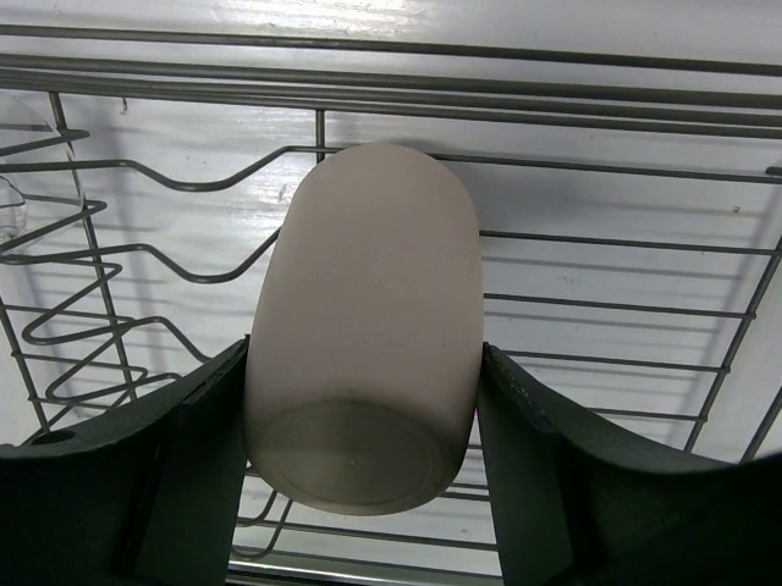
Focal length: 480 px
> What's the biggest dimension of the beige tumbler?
Roughly 10.9 centimetres
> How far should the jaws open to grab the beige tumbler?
Roughly 5.7 centimetres
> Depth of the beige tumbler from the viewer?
Roughly 10.4 centimetres
